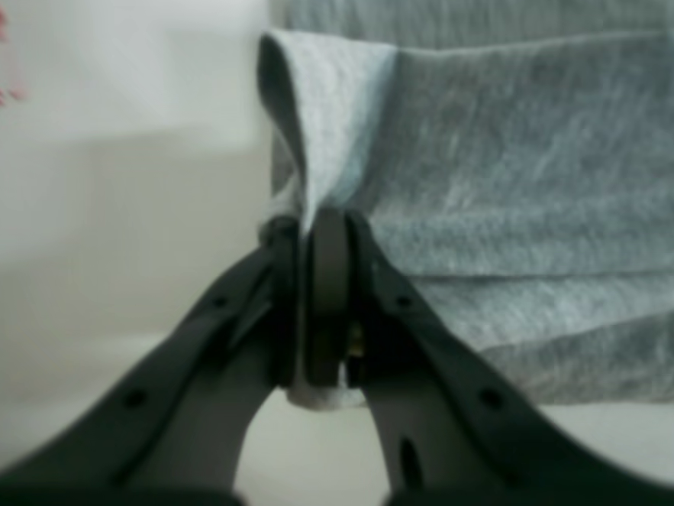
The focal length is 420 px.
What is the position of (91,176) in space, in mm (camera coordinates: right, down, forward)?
(-127, -39, 208)

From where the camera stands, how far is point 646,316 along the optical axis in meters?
0.17

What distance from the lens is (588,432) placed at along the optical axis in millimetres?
183

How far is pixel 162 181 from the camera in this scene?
204 millimetres

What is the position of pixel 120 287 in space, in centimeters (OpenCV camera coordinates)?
(-11.7, 1.8, 21.8)

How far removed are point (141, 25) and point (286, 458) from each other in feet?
0.76

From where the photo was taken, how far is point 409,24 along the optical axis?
0.16 meters

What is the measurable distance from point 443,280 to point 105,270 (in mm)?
175

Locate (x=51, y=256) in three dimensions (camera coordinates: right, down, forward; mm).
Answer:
(-157, 2, 220)

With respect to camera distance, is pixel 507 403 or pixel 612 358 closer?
pixel 507 403

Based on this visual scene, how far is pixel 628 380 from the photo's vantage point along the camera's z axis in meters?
0.17

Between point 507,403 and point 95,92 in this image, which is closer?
point 507,403

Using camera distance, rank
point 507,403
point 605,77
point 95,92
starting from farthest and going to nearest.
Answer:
point 95,92 > point 605,77 > point 507,403

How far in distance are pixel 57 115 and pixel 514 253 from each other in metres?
0.23

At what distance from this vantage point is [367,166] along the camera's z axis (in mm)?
165

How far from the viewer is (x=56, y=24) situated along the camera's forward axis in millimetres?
195

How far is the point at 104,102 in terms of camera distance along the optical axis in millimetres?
200

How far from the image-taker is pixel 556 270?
164 mm

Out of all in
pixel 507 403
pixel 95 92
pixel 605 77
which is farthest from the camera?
pixel 95 92

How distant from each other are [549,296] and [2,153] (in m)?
0.27

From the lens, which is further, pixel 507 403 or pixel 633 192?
pixel 633 192

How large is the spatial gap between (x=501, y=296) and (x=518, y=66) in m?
0.09

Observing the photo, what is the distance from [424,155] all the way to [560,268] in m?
0.07
